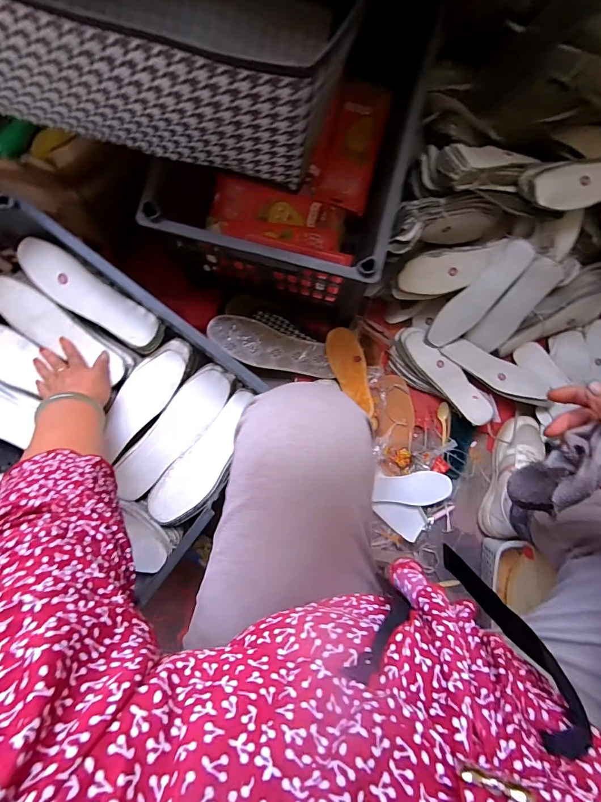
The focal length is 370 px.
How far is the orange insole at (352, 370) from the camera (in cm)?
72.4
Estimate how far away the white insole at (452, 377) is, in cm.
73.2
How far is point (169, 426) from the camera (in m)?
0.553
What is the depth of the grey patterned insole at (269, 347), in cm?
72.2
